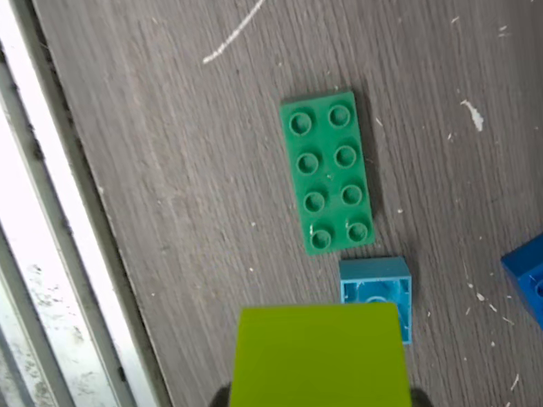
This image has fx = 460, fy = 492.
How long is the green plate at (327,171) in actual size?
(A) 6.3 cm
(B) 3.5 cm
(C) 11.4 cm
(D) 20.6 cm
(A)
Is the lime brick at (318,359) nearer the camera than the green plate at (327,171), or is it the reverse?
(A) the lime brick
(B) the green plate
(A)
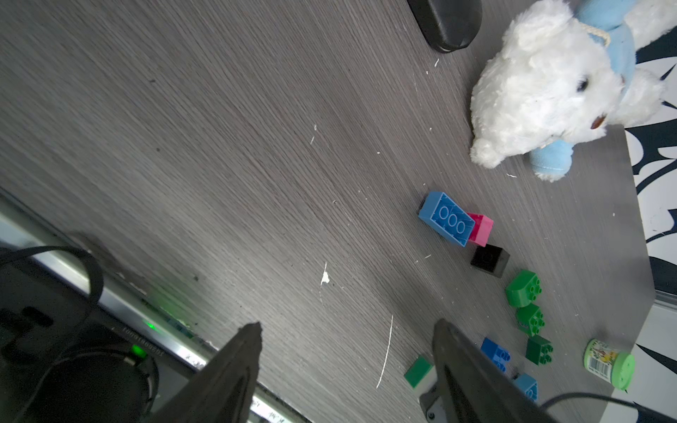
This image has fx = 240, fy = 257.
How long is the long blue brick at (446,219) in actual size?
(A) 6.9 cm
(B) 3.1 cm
(A)
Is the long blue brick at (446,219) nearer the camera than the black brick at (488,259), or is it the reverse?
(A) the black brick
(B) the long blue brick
(B)
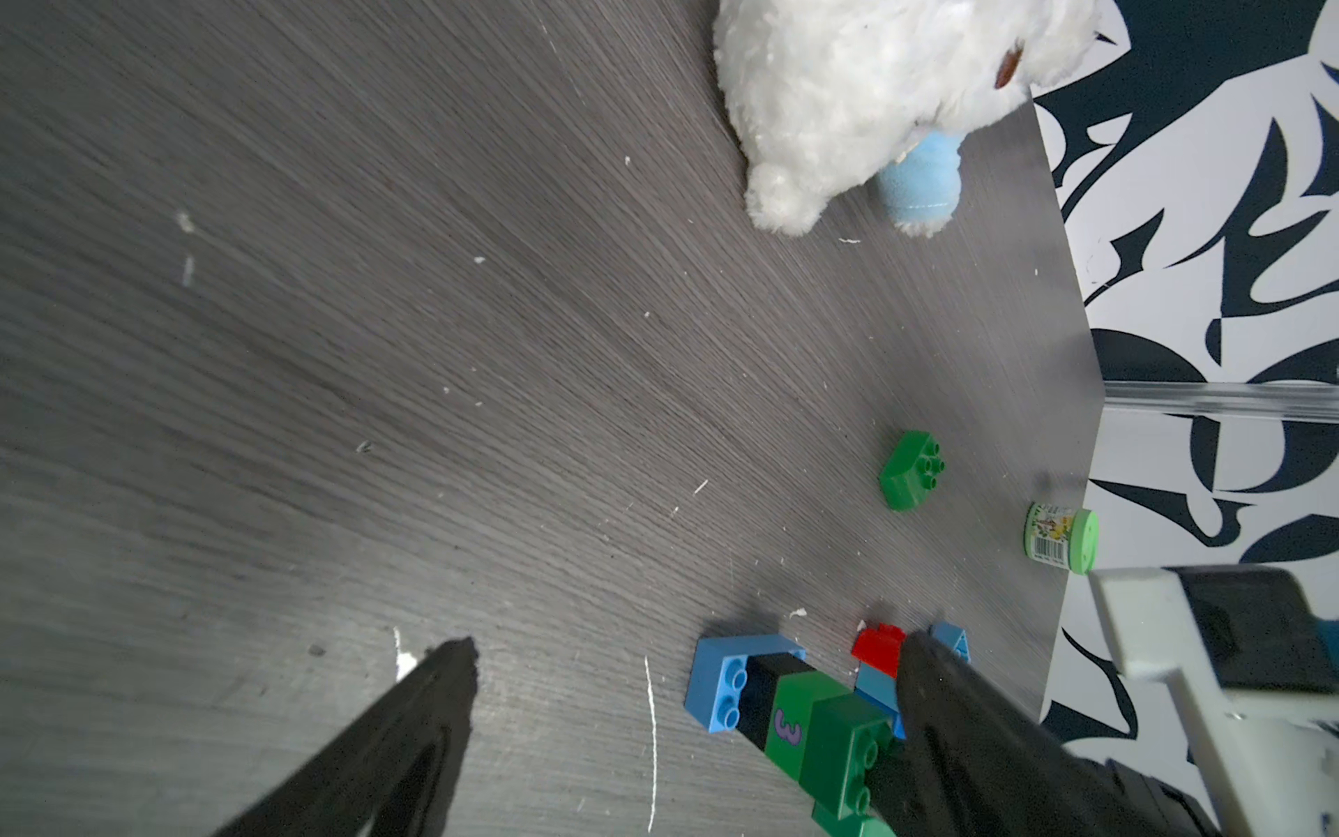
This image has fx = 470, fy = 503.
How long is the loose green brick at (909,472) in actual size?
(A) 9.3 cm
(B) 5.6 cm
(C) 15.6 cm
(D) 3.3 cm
(B)
